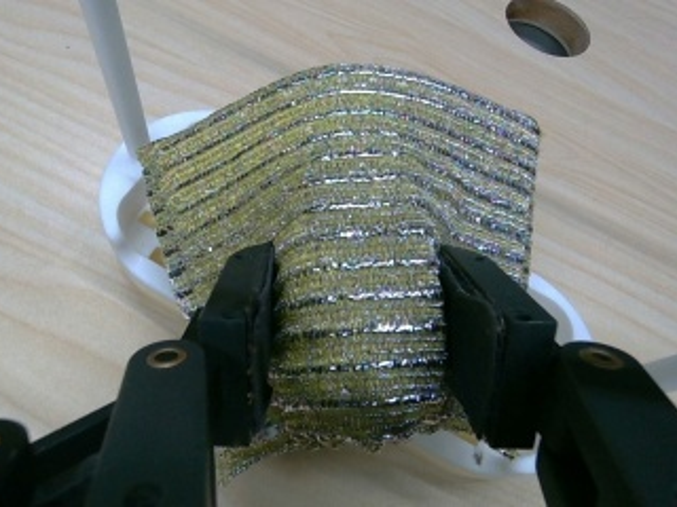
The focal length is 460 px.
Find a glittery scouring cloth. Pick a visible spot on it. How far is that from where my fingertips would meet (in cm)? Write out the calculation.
Where the fingertips would meet: at (350, 279), depth: about 11.2 cm
Glittery scouring cloth: at (362, 163), depth: about 10.3 cm
Ahead = object depth - fingertip depth = 10.3 - 11.2 = -0.9 cm
Right of the fingertips: about 0.2 cm
Down from the fingertips: about -2.7 cm
Distance = sqrt(ahead^2 + right^2 + down^2) = sqrt((-0.9)^2 + 0.2^2 + (-2.7)^2) = 2.9 cm
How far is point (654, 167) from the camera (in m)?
0.221
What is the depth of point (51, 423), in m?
0.135
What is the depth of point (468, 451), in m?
0.115
